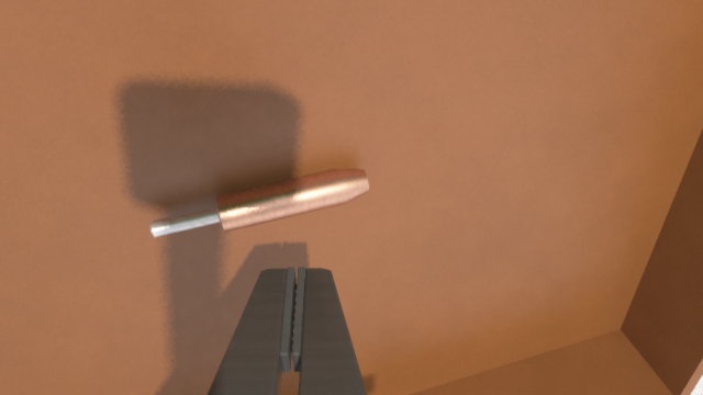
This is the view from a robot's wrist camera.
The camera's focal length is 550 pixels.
Between the point at column 312, row 194 and the point at column 657, row 349, what's closest to the camera?
The point at column 312, row 194

The point at column 572, row 190 or the plug at pixel column 272, row 202: which one is farther away from the camera?
The point at column 572, row 190

Length of the straight line joining the tray at pixel column 457, row 229 and the point at column 41, row 381?
~141 mm

Say the depth of the tray at pixel column 457, row 229.
~183 mm

